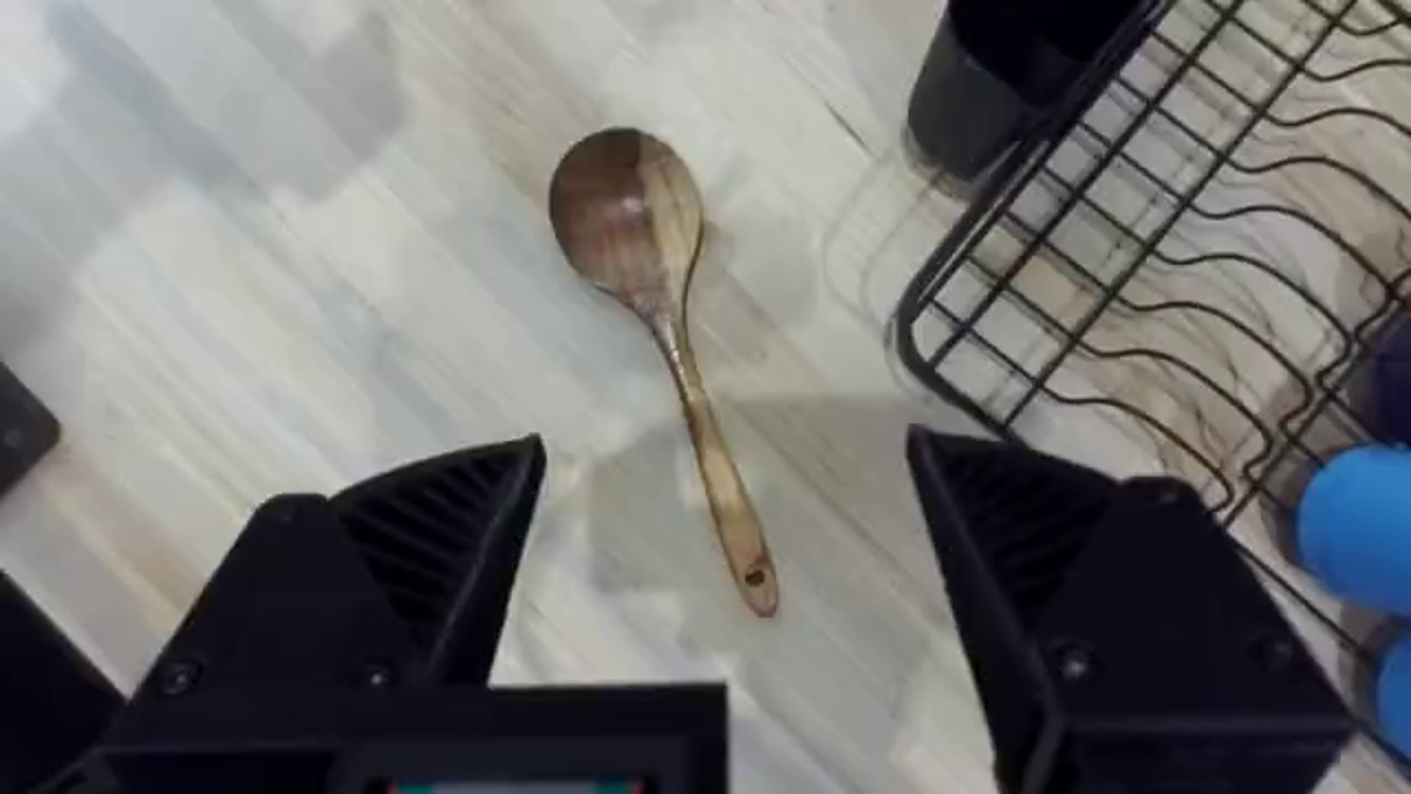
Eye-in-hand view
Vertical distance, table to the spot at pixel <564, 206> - 2 cm
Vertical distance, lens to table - 39 cm
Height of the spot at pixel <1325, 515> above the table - 4 cm
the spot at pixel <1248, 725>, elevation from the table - 30 cm
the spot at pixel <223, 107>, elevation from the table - 0 cm
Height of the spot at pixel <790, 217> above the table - 0 cm
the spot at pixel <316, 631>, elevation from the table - 29 cm
